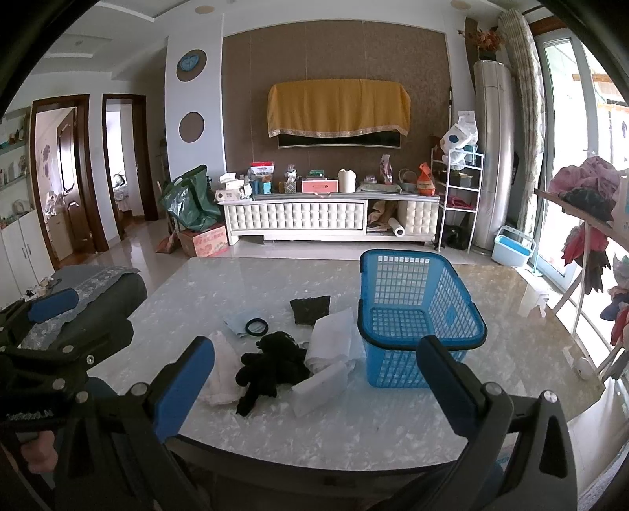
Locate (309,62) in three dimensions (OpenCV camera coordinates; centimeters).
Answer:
(-5.3, -166.7, 140.9)

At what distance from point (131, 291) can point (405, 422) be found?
91.4 centimetres

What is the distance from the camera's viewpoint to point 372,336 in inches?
9.32

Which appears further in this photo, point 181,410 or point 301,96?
point 301,96

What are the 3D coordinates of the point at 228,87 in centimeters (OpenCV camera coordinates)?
(-76.5, -158.6, 155.2)

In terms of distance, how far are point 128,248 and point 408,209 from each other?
9.037 ft

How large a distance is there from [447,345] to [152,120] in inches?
145.59

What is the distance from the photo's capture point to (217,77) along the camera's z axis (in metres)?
1.484

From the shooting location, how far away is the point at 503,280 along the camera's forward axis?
1.738 feet

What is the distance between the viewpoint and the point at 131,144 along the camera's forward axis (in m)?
2.383

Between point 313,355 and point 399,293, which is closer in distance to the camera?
point 313,355

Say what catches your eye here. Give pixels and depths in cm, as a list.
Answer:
- plush toy (271, 368): 31.2 cm
- basket (417, 311): 45.5 cm
- white block (320, 387): 27.6 cm

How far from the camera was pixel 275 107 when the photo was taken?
1.566 metres

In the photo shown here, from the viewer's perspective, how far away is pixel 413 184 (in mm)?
1607

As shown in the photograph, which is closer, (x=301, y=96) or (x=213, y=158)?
(x=301, y=96)

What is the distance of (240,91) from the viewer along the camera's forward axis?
156.7 cm

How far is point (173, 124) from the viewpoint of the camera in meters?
1.693

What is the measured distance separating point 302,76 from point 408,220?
1449 mm
